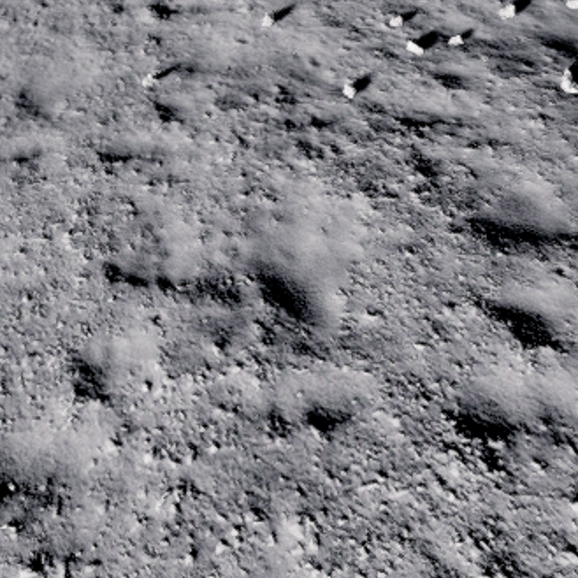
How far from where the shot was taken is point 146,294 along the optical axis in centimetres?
636

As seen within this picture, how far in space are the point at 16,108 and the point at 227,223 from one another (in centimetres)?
464

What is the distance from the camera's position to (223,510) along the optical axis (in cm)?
491

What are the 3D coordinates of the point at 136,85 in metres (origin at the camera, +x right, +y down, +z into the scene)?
(-2.37, -3.24, 8.89)

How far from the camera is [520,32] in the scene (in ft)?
26.1

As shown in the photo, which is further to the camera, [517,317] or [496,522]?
[517,317]

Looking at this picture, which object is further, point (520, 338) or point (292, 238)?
point (292, 238)

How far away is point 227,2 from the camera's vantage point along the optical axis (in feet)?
33.2

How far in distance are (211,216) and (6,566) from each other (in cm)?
357

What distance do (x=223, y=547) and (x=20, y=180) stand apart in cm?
556

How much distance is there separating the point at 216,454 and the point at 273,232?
2415 millimetres

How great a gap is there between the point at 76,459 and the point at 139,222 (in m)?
2.72

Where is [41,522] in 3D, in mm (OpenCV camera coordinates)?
(-1864, 1737, 5208)

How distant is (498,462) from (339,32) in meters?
7.14

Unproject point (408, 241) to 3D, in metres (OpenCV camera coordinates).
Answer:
(1.31, -0.53, 6.03)

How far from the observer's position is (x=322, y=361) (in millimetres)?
5443

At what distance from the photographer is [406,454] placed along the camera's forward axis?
189 inches

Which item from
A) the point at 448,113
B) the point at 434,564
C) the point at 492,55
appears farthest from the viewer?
the point at 492,55

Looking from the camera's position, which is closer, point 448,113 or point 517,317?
point 517,317

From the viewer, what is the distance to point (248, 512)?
485 centimetres

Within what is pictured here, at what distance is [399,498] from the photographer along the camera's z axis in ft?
15.2

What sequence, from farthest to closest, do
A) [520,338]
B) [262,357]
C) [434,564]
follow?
1. [262,357]
2. [520,338]
3. [434,564]

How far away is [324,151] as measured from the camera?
7148 mm
